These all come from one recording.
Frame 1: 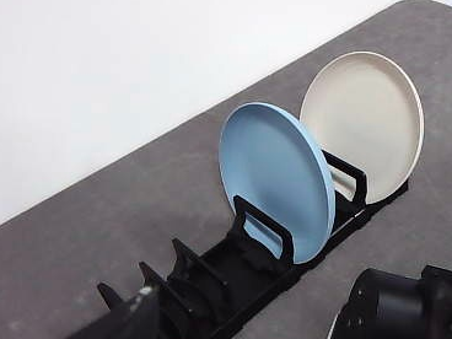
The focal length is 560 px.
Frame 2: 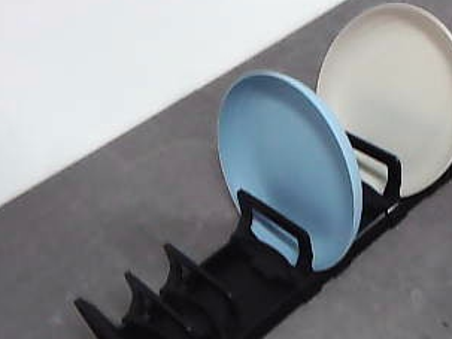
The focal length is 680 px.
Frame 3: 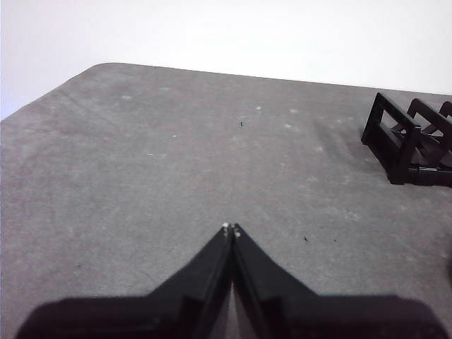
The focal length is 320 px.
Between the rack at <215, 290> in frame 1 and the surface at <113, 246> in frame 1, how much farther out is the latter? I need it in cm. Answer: 14.9 cm, approximately.
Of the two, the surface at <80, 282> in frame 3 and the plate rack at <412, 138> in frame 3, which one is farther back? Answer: I think the plate rack at <412, 138> in frame 3.
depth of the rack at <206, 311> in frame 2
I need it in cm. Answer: 63.0 cm, roughly.
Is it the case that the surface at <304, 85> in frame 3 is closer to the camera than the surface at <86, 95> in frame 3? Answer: nope
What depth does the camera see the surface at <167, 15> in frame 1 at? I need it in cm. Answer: Maybe 88.2 cm.
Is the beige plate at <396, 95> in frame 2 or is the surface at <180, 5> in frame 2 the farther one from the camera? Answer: The surface at <180, 5> in frame 2.
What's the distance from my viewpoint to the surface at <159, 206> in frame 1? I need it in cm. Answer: About 83.4 cm from the camera.
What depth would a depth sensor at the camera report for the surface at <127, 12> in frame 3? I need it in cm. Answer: Around 67.7 cm.
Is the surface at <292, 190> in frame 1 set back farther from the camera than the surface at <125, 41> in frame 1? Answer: nope
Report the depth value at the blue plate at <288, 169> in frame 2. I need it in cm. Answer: Looks like 66.9 cm.
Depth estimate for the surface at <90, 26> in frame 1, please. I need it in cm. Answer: 82.4 cm, roughly.
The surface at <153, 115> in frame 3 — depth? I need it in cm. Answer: Estimated at 50.6 cm.
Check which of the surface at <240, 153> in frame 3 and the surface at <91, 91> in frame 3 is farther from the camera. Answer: The surface at <91, 91> in frame 3.
